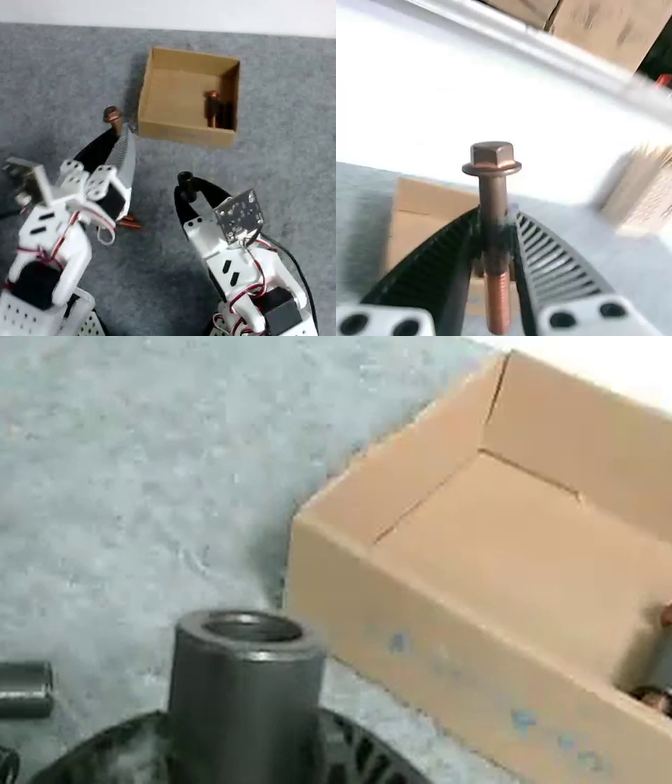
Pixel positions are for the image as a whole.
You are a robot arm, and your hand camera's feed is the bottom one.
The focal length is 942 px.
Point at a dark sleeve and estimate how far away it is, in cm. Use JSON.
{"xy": [241, 757], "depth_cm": 11.0}
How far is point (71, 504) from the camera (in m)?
0.370
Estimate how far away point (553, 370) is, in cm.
38.0
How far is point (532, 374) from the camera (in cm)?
38.6
